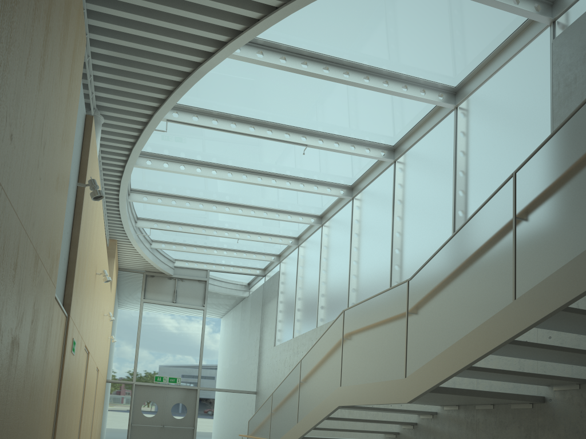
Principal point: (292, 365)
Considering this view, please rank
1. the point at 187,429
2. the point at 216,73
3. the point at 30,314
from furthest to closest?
1. the point at 187,429
2. the point at 216,73
3. the point at 30,314

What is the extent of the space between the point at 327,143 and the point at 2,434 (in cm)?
744

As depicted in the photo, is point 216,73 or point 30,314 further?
point 216,73

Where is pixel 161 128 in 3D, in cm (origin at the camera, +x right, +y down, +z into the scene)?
(-218, -392, 805)

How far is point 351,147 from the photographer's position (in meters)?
8.68

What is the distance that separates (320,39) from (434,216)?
2881 millimetres

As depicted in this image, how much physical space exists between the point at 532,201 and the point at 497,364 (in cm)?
270

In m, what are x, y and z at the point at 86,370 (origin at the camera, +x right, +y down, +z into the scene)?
(-3.13, 0.09, 7.35)

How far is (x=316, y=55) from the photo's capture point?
20.7ft

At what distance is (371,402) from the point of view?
5364 millimetres

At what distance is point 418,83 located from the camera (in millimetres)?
6887

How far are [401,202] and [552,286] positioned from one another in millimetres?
5670

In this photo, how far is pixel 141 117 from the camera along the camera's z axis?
6909 millimetres

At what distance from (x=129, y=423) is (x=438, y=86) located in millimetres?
12045

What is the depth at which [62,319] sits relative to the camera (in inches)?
174

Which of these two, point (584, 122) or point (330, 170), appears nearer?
point (584, 122)

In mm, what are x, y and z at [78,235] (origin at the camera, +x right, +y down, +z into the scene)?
(-2098, -1265, 4759)

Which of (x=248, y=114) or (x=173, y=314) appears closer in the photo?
(x=248, y=114)

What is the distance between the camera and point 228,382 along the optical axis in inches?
629

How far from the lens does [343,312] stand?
6331 millimetres

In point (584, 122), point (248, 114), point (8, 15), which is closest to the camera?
point (8, 15)

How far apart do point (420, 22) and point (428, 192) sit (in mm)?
2354

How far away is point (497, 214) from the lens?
377 cm
